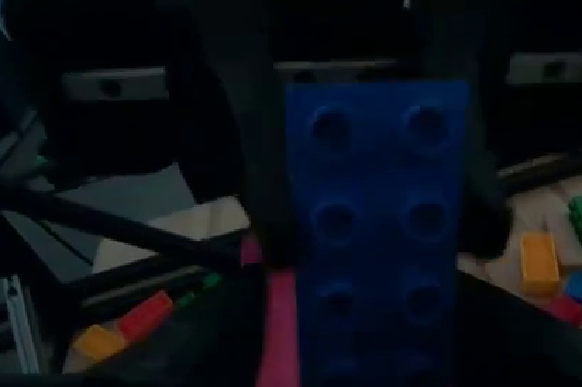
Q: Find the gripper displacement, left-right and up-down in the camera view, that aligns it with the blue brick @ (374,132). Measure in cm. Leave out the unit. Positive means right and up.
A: +0, +4
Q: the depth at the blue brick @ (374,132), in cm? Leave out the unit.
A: 8
